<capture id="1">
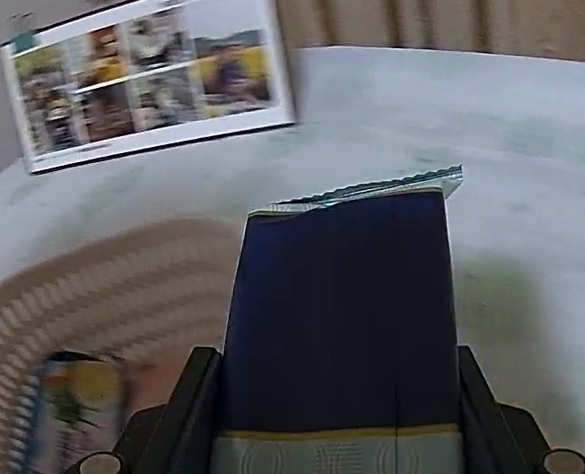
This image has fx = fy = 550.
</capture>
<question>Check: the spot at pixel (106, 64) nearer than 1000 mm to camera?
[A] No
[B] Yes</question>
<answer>[B]</answer>
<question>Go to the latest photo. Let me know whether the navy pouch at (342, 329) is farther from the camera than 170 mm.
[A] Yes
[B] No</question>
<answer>[B]</answer>
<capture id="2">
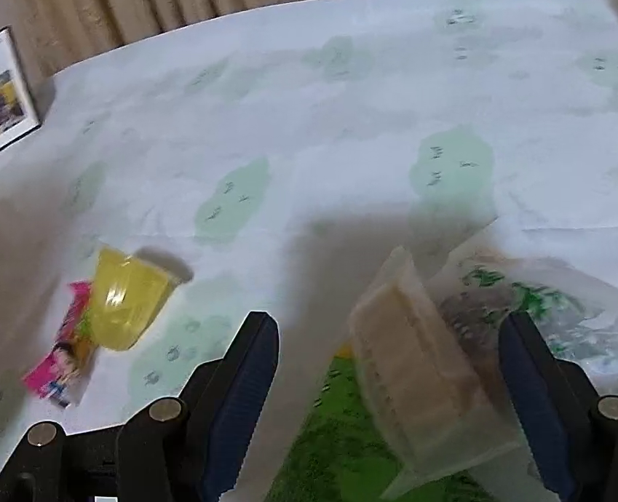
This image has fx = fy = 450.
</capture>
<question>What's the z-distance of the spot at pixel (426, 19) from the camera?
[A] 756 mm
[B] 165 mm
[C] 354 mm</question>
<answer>[C]</answer>
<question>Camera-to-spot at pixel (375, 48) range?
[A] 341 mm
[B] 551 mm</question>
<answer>[A]</answer>
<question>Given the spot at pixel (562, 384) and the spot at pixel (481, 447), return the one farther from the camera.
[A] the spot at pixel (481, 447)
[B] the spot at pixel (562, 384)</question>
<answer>[A]</answer>
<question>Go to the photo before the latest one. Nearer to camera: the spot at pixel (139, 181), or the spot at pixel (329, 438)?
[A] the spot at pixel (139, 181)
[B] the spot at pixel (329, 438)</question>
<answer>[B]</answer>
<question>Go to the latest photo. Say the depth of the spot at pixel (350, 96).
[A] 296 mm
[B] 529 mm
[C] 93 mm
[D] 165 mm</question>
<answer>[A]</answer>
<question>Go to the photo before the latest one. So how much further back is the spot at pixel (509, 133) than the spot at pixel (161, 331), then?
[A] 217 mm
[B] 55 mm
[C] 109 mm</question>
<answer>[C]</answer>
